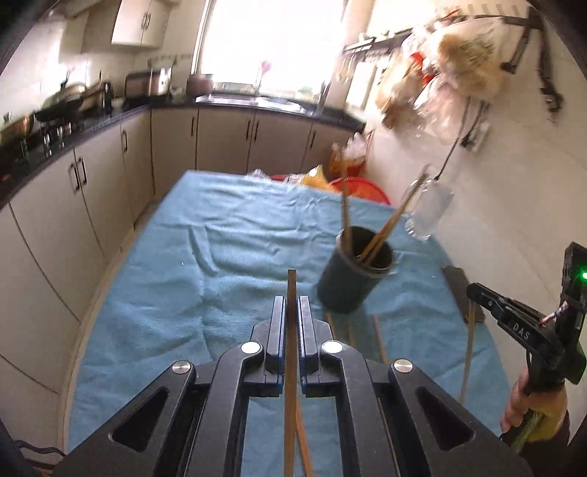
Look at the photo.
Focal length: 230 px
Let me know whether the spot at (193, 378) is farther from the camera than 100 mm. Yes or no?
no
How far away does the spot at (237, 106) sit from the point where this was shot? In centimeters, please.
The depth is 116.9 cm.
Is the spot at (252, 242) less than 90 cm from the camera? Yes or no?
yes
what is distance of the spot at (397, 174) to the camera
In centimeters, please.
95.5 cm from the camera.
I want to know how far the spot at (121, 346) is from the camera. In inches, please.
7.4 in, roughly.
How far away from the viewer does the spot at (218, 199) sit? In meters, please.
Somewhere near 0.456 m.
